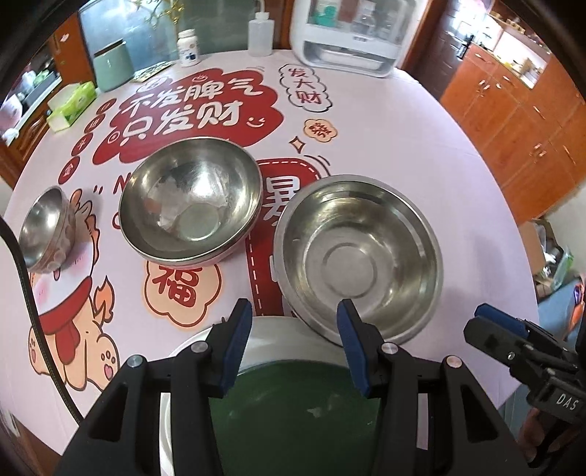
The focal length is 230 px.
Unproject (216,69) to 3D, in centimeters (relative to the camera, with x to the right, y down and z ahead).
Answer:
(-16.8, -40.2, 36.4)

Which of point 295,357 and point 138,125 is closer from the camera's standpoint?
point 295,357

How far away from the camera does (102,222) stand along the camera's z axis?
20.3 cm

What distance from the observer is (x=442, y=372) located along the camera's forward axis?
0.061 metres

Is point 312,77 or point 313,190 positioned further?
point 312,77

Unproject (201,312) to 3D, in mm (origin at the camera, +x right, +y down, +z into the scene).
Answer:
(-80, 57, 185)

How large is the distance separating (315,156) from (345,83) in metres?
0.272

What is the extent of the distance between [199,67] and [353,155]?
43.5 cm

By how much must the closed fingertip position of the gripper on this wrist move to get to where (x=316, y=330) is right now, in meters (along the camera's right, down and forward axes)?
(0.017, 0.021, 0.013)

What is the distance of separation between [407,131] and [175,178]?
381 millimetres

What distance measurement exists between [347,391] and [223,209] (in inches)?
7.01

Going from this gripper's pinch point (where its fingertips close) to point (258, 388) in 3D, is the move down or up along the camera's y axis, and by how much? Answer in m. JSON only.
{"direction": "down", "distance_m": 0.066}

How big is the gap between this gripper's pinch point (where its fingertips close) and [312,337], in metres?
0.055

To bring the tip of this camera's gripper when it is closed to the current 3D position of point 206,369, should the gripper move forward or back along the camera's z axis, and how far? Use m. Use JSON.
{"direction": "back", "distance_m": 0.062}

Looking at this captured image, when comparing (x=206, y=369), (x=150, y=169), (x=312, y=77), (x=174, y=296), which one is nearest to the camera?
(x=206, y=369)

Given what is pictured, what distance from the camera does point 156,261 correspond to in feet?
0.444

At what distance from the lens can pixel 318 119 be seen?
12.02 inches

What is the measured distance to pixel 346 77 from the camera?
1.291 feet

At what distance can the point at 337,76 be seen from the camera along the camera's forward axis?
389 millimetres

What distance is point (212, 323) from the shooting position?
0.599ft

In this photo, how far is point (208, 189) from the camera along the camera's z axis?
0.185 m

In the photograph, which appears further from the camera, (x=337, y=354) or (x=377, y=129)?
(x=377, y=129)

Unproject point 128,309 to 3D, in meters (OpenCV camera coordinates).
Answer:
(-0.161, 0.061, 0.174)

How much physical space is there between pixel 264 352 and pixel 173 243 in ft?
0.362

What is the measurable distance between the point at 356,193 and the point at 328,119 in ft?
0.600

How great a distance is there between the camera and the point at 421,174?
0.287 metres

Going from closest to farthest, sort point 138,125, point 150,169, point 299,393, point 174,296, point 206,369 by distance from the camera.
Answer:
point 206,369
point 299,393
point 150,169
point 174,296
point 138,125
